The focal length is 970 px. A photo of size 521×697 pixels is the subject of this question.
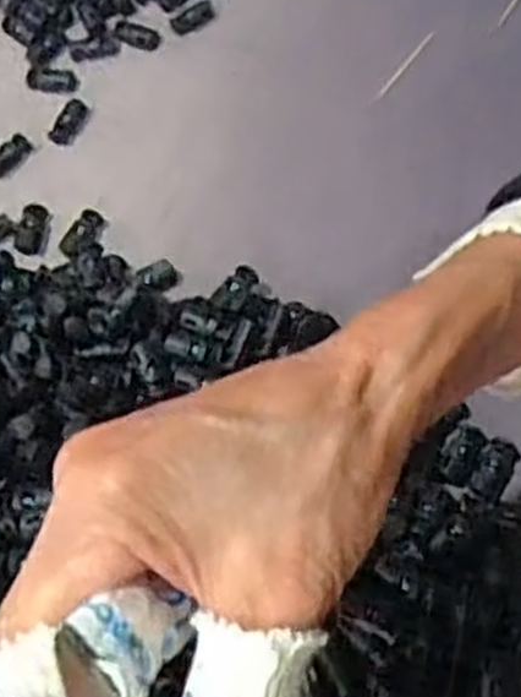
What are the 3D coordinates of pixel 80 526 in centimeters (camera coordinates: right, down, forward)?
(-3.8, 3.7, 21.3)

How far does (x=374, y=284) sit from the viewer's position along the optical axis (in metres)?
0.49

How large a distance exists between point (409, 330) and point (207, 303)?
236 mm

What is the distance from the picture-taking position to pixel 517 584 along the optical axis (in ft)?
1.30

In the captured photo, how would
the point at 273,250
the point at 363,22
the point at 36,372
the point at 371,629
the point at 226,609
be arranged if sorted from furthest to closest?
the point at 363,22, the point at 273,250, the point at 36,372, the point at 371,629, the point at 226,609

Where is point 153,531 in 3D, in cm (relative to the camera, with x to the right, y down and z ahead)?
(-2.2, 3.9, 21.3)

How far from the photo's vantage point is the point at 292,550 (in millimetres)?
211

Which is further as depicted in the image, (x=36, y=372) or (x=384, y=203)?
(x=384, y=203)

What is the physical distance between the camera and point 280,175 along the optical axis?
531 millimetres

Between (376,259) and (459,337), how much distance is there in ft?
0.88

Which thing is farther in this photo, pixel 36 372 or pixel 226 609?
pixel 36 372

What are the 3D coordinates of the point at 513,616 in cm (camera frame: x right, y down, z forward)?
(10.1, 10.7, 38.7)

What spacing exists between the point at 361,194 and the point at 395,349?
0.31 meters

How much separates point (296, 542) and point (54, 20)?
0.47 m

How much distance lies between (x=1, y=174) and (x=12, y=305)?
10.7 cm

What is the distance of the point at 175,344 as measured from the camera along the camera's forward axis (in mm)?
464

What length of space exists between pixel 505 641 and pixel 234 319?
7.29 inches

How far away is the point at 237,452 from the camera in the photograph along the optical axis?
0.22m

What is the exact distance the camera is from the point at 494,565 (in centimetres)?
40.1

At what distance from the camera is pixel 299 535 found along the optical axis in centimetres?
21.2

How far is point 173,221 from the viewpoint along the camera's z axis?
0.51 metres

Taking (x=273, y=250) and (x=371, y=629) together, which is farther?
(x=273, y=250)

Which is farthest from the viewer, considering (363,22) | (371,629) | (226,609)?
(363,22)
